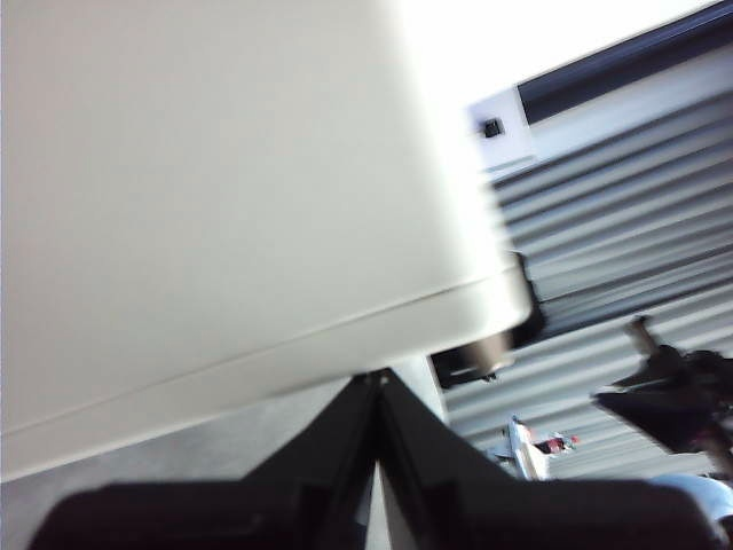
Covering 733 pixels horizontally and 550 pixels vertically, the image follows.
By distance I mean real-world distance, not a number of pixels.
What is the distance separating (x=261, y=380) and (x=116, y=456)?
188 millimetres

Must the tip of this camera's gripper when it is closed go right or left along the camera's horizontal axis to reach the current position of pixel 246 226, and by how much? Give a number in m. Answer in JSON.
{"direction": "left", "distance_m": 0.031}

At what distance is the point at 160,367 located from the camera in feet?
0.411

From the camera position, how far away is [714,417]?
41.4 cm

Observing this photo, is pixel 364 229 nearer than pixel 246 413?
Yes

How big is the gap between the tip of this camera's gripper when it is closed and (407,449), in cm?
3.6

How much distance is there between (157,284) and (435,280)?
66mm

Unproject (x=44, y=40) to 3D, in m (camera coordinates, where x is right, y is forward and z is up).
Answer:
(-0.081, 0.128, 0.058)

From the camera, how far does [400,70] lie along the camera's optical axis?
118 mm

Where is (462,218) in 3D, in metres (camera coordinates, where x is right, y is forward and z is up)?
(0.020, 0.119, 0.013)

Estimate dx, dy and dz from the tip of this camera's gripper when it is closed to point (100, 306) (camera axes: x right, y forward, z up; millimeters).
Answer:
(-68, 5, 22)

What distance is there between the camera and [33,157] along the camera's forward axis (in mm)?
130

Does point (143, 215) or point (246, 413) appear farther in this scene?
point (246, 413)

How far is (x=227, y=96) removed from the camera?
12.1 cm

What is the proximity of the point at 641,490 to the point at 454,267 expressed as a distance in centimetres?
6.8

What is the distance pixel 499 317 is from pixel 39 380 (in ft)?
0.379

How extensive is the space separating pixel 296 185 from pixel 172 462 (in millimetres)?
240

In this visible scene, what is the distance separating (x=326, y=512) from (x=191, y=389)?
6.7 cm

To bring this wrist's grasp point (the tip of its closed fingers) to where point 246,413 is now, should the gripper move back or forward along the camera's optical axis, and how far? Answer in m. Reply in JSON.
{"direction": "forward", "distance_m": 0.261}

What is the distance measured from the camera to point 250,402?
0.409ft

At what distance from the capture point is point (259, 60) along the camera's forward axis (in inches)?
4.75

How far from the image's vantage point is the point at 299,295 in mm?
120

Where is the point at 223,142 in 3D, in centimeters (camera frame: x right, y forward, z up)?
(-3.5, 12.2, 3.1)

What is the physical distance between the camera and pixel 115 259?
0.417 feet
